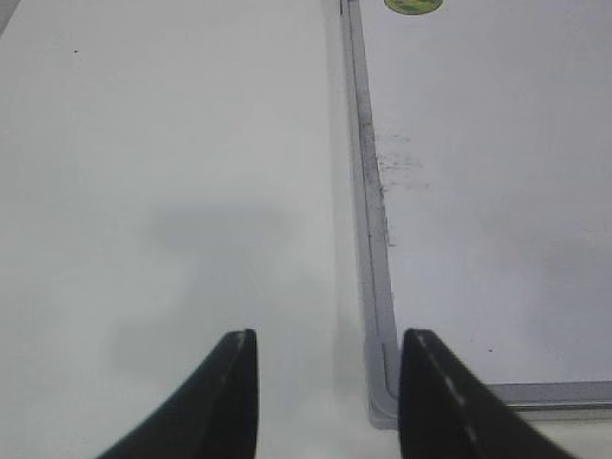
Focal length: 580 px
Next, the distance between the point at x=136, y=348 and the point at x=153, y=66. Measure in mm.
285 millimetres or so.
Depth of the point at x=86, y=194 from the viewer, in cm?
43.8 centimetres, roughly.
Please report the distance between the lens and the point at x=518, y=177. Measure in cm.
It's 41.4 centimetres away.
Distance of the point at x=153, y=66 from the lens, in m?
The depth is 0.532 metres.
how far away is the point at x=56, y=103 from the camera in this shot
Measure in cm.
It's about 50.6 centimetres away.
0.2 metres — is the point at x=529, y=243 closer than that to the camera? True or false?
false
